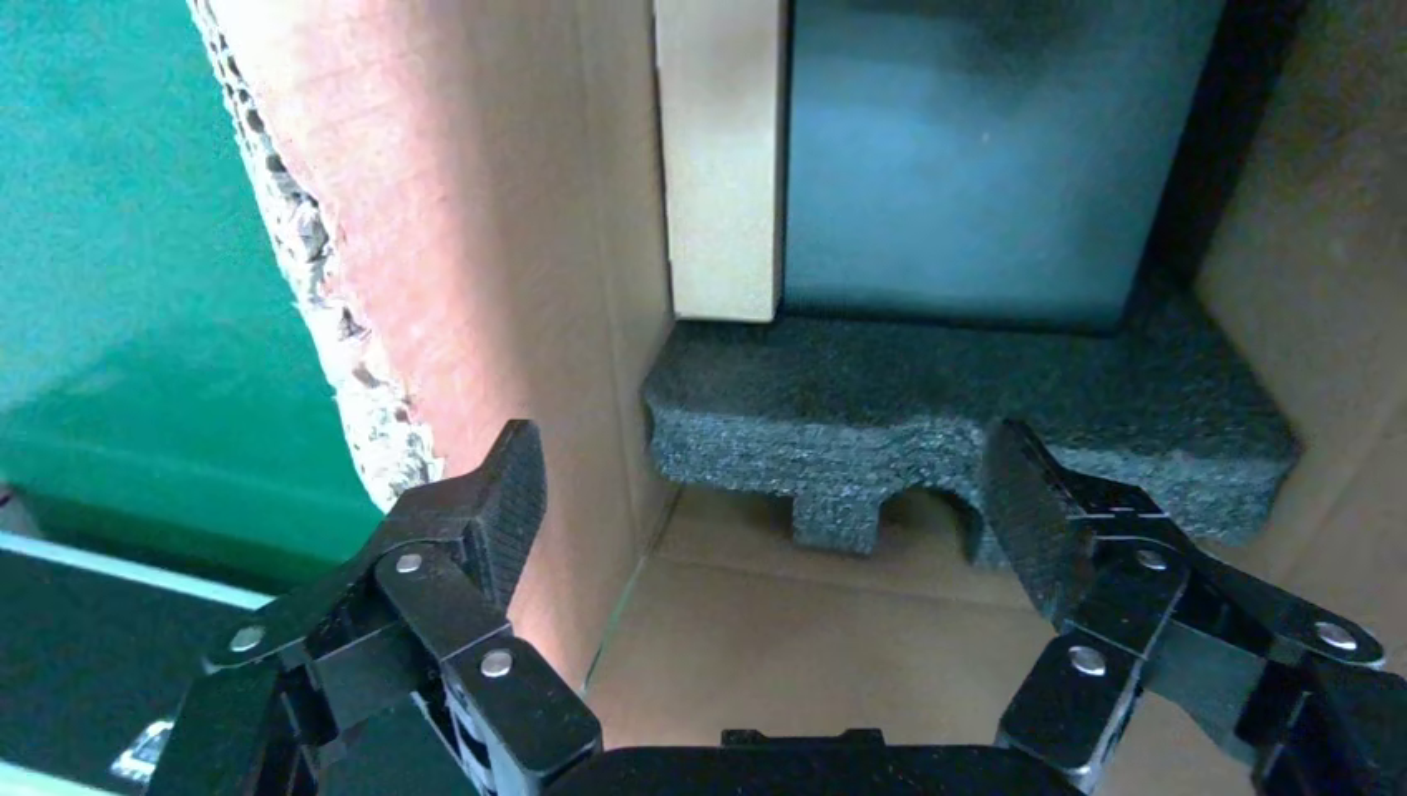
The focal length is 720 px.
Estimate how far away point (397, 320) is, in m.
0.15
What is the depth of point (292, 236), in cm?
12.2
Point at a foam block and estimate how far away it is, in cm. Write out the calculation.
Pixel: (963, 423)
Edges: (650, 423), (1278, 409)
Size in pixels = √((1278 − 650)² + (423 − 409)²) = 628 px
Actual size ≈ 25.6 cm
Distance = focal length × actual size / size in pixels = 720 × 25.6 / 628 = 29.4 cm
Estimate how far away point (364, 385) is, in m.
0.14
